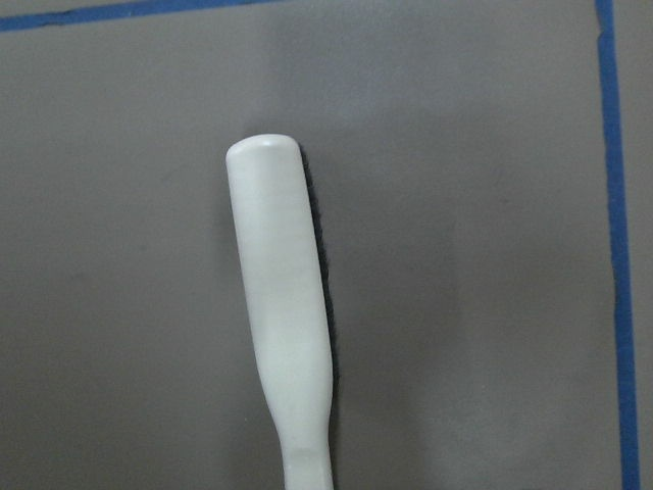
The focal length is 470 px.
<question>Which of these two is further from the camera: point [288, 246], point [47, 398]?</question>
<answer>point [47, 398]</answer>
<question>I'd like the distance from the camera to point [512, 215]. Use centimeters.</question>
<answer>27.4</answer>
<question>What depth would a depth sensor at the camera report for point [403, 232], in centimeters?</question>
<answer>28.0</answer>
